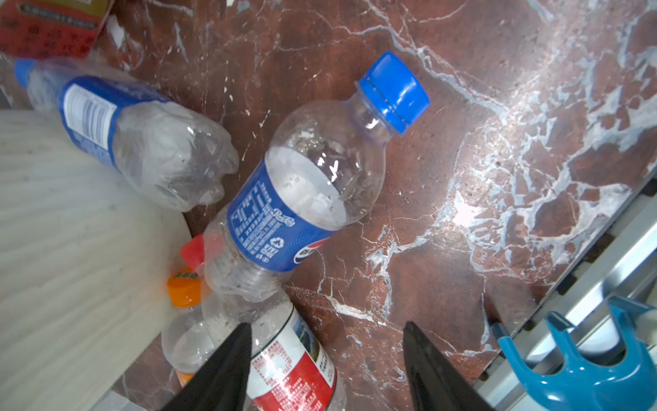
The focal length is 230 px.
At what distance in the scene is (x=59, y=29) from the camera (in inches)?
5.53

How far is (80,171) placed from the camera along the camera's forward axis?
157mm

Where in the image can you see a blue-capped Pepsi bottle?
[301,199]

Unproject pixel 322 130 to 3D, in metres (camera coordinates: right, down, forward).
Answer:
(-0.002, -0.032, 0.107)

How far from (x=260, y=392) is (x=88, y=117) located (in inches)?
7.66

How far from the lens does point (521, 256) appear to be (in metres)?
0.14

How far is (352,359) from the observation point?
22.0 centimetres

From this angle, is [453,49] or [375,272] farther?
[375,272]

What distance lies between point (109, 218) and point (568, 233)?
0.29 meters

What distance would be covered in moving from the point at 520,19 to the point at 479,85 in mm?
28

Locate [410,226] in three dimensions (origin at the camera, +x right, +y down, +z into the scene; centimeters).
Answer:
(5.7, 1.4, 15.8)

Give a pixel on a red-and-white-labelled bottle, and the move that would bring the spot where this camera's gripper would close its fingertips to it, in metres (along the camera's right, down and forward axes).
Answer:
[295, 363], offset (-0.023, 0.057, 0.072)

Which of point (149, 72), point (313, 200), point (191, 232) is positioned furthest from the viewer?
point (191, 232)

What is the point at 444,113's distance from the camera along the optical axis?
13.0 centimetres

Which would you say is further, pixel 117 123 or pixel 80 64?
pixel 80 64

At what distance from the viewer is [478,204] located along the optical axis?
0.464ft

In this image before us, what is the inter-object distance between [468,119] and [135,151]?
0.610 ft

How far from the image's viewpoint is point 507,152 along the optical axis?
128 millimetres

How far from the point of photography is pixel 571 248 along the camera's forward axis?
0.446 feet
